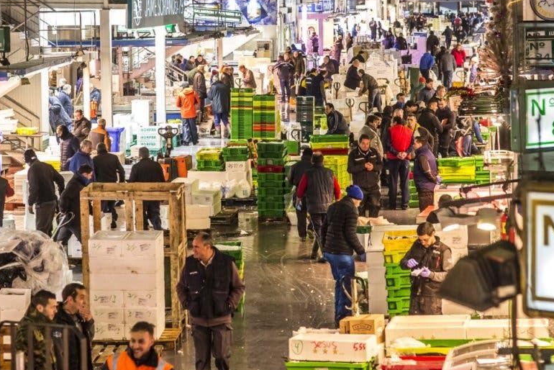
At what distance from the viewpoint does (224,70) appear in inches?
1073

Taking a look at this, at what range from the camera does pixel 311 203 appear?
15752mm

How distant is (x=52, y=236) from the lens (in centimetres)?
1592

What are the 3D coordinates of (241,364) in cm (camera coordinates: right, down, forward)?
(-32, 163, 1158)

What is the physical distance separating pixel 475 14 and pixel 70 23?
3933 cm

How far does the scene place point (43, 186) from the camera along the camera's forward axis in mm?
15566

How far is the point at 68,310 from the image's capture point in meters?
9.14

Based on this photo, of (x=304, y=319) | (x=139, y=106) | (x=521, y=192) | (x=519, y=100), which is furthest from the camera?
(x=139, y=106)

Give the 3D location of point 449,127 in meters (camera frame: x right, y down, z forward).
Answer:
(2.85, -0.95, 21.13)

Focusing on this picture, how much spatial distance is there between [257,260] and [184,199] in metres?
3.77

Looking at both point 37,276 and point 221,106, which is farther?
point 221,106

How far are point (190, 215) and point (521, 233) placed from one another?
1130 centimetres

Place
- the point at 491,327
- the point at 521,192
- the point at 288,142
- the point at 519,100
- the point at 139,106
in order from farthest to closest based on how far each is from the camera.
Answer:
the point at 139,106 > the point at 288,142 > the point at 491,327 > the point at 519,100 > the point at 521,192

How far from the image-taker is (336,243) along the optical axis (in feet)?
41.4

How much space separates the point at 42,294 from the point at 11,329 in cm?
178

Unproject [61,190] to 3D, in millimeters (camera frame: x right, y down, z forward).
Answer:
(-2695, 68, 15846)

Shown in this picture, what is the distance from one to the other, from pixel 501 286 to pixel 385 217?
14387 mm

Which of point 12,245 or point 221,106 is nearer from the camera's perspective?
point 12,245

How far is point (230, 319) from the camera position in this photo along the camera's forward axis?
414 inches

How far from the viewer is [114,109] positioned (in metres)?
29.1

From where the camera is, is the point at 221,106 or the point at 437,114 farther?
the point at 221,106

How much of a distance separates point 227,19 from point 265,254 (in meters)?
16.4

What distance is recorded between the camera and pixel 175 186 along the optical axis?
1230 centimetres
